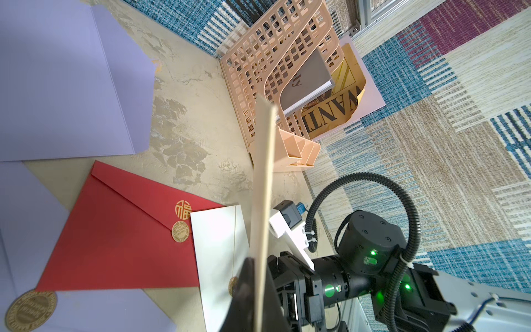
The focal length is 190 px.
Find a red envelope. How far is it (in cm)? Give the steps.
Position in the image: (117, 249)
Edge pixels: (65, 225), (196, 271)
Size in pixels = sqrt((196 - 65)^2 + (271 - 225)^2) = 139 px
True size: about 14.1 cm
Distance = focal length * true size / size in pixels = 190 * 14.1 / 139 = 19.3 cm
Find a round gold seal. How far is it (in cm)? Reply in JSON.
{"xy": [179, 230], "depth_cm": 24.1}
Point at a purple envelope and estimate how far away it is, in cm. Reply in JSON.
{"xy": [78, 73], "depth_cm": 21.8}
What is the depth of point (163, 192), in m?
0.24
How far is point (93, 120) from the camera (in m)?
0.21
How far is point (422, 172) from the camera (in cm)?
55.1
